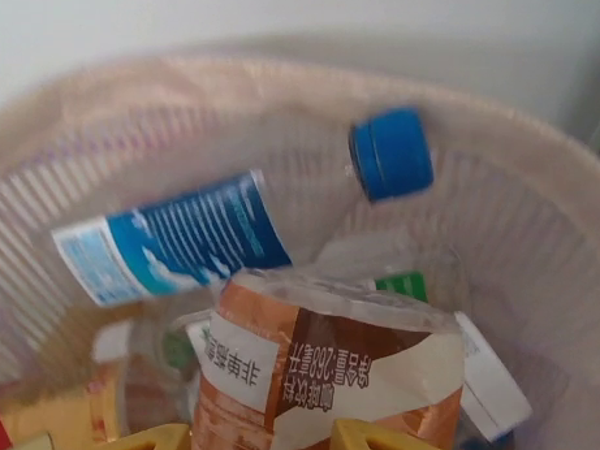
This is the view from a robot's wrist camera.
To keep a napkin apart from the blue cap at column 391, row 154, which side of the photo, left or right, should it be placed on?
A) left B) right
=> A
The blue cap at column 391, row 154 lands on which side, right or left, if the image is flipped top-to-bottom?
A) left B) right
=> B
